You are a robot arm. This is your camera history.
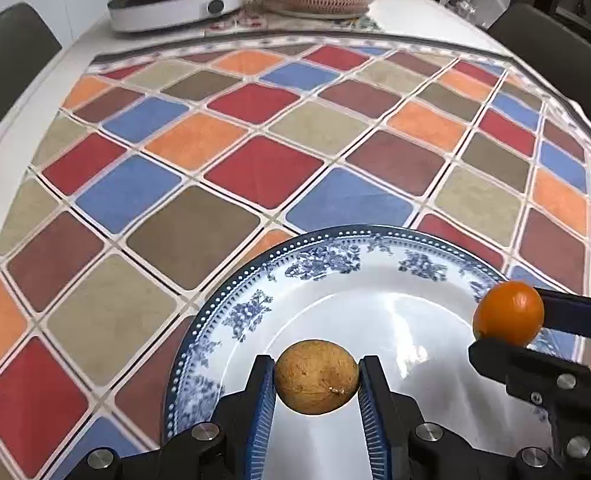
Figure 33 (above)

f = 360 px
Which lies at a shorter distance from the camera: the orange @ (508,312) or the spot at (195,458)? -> the spot at (195,458)
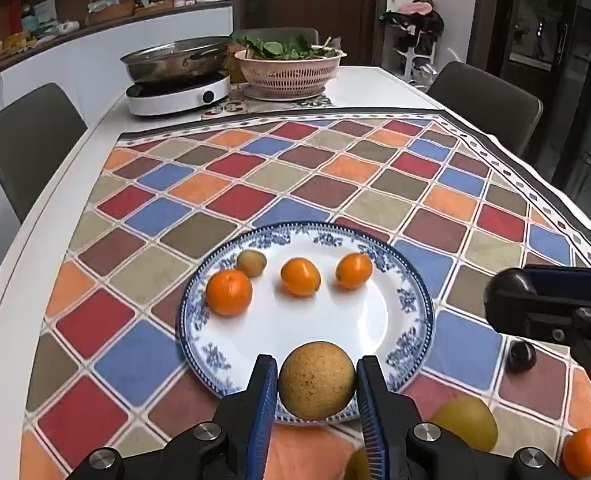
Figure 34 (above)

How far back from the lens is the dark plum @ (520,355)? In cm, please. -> 23.8 centimeters
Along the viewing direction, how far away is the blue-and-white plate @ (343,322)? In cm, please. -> 29.1 centimeters
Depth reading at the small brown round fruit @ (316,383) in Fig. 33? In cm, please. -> 9.9 centimeters
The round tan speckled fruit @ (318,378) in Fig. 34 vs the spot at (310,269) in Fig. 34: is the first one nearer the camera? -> yes
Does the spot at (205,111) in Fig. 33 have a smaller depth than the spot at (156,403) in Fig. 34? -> no
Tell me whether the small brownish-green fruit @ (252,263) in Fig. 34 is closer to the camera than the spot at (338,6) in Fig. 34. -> yes
